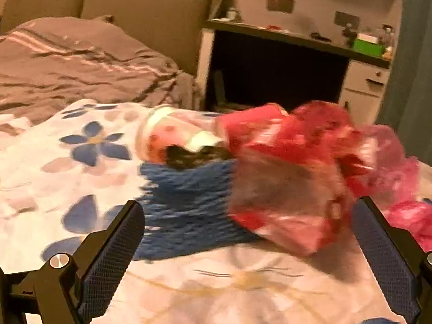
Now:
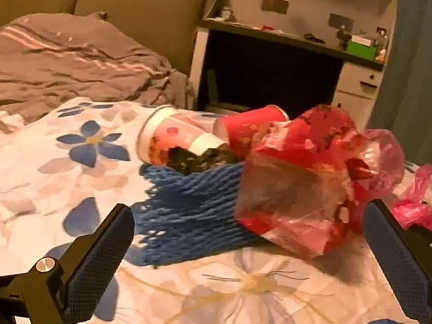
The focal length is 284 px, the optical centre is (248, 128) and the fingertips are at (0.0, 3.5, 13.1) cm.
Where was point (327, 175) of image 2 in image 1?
[319, 171]
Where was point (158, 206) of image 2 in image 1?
[152, 202]
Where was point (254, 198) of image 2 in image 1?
[246, 194]
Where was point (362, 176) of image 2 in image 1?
[358, 172]
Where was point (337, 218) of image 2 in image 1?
[329, 214]
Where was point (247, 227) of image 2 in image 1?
[240, 223]
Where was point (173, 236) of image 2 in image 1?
[166, 231]
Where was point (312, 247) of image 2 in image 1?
[304, 244]
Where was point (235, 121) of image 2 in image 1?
[234, 119]
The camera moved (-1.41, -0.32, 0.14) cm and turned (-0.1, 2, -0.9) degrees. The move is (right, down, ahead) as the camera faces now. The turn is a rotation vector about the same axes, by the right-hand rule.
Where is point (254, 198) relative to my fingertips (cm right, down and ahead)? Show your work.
In image 1: (246, 194)
Lens distortion: small
Corrected for the turn = (246, 194) rotated by (0.1, -2, 0.9) degrees = (235, 193)
Shift in x = 235 − 254 = -19 px
Pixels from centre = 235 − 248 = -13 px
Depth = (focal length × move right − pixels from centre × move ahead) ÷ shift = (284 × (-1.41) − (-13) × 0.14) ÷ (-19) = (-400.44 − (-1.82)) ÷ (-19) = -398.62 ÷ (-19) = 21.0 cm
Right of the camera ≈ 0.4 cm
Down from the camera ≈ 5.3 cm
Offset = (right, down, depth) − fingertips = (0.4, 5.3, 21.0) − (0.0, 3.5, 13.1) = (0.4, 1.8, 7.9) cm
Would closing now pinch that exact spot? no
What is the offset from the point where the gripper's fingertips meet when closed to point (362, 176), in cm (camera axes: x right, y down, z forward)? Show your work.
In image 1: (358, 172)
Lens distortion: too large to triangulate
Estimated depth ≈ 21.8 cm
Right of the camera ≈ 9.4 cm
Down from the camera ≈ 4.0 cm
Offset = (right, down, depth) − fingertips = (9.4, 4.0, 21.8) − (0.0, 3.5, 13.1) = (9.4, 0.5, 8.7) cm
Would closing now pinch that exact spot? no
